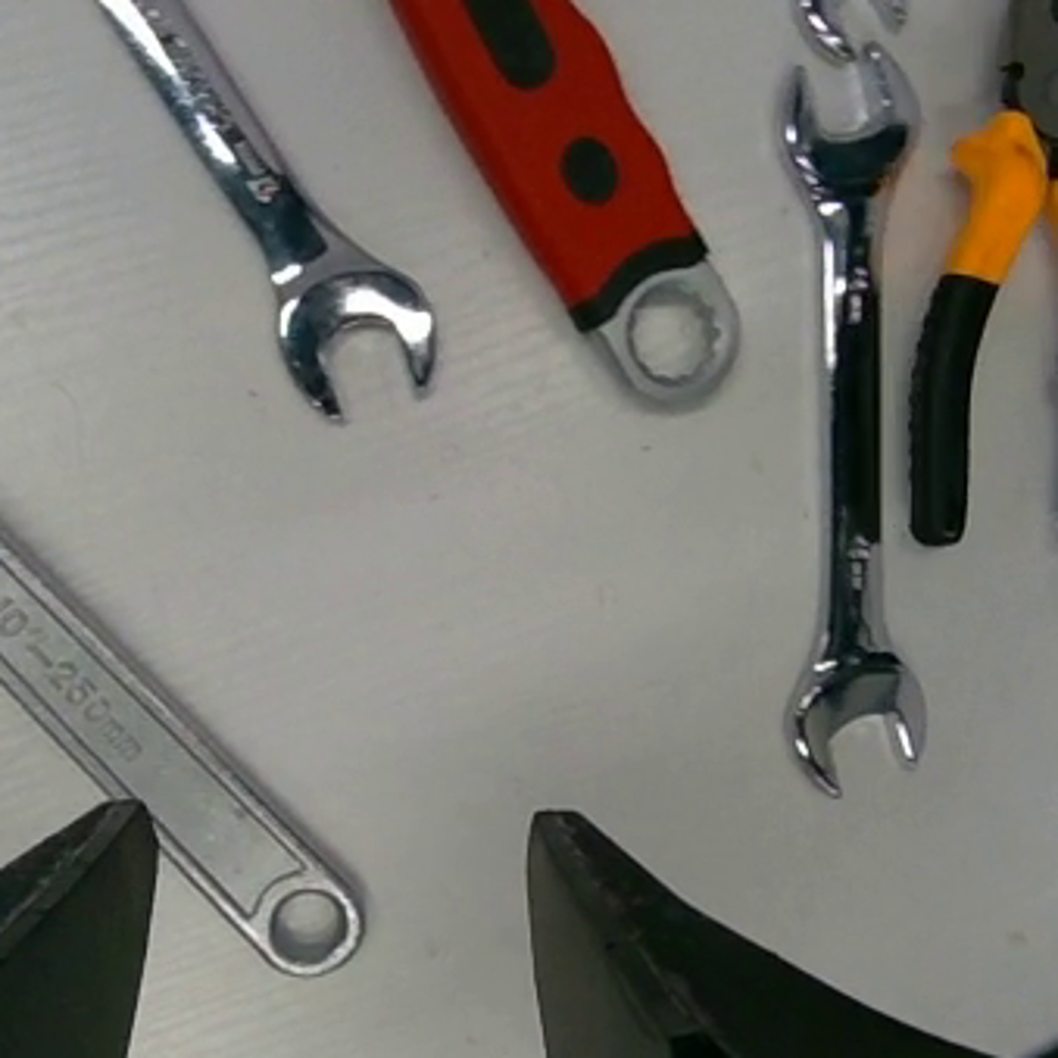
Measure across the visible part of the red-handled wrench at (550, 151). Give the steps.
Actual size ≈ 3.4 cm
Edges: (491, 186), (628, 106)
Size in pixels = √((628 − 491)² + (186 − 106)²) = 159 px
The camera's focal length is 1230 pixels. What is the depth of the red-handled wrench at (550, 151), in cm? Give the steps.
Depth = focal length × actual size ÷ size in pixels = 1230 × 3.4 ÷ 159 = 26.3 cm
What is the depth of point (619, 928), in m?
0.102
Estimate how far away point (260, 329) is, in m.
0.264
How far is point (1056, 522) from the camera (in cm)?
30.2
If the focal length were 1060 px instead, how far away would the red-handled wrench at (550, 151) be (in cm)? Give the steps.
Depth = focal length × actual size ÷ size in pixels = 1060 × 3.4 ÷ 159 = 22.7 cm
